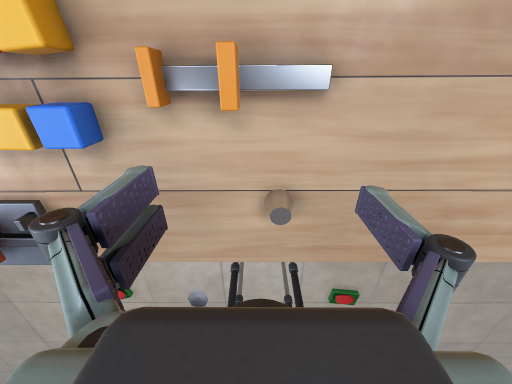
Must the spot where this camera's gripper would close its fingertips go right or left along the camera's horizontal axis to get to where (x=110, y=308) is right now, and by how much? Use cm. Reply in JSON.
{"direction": "left", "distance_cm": 3.7}

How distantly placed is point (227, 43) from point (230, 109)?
55 mm

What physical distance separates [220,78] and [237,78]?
16mm

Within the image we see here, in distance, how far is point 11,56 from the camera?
245 millimetres

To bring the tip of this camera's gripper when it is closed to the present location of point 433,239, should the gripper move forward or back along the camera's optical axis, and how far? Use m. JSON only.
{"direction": "back", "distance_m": 0.048}

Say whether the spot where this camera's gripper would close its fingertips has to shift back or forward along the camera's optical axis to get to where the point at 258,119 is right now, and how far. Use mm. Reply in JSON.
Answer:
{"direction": "forward", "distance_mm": 143}

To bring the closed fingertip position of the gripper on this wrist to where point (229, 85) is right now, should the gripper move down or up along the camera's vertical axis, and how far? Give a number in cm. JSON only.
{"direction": "up", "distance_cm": 10.6}

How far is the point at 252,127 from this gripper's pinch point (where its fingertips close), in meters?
0.173

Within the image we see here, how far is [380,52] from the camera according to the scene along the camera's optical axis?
241mm

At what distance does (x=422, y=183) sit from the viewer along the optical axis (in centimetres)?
31.8

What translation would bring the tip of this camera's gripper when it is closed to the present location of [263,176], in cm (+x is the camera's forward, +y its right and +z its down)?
(18.1, 0.9, -2.7)

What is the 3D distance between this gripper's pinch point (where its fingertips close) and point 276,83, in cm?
16.7

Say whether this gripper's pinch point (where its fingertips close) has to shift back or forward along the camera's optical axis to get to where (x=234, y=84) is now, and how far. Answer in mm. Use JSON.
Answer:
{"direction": "forward", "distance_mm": 72}

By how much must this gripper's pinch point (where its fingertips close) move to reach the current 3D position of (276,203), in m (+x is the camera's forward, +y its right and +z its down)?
(0.170, 0.027, 0.012)

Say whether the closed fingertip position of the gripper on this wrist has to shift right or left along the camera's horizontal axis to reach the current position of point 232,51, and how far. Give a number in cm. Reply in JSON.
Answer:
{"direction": "left", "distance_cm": 2.3}

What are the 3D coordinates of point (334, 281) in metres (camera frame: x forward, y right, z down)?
(1.659, 0.605, 0.690)

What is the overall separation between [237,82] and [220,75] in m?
0.017

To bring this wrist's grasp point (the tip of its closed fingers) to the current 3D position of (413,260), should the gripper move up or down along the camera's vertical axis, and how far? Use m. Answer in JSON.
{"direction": "down", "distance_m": 0.026}

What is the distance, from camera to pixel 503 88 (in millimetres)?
258

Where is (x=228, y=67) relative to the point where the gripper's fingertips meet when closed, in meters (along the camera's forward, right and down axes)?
(0.065, -0.027, -0.119)
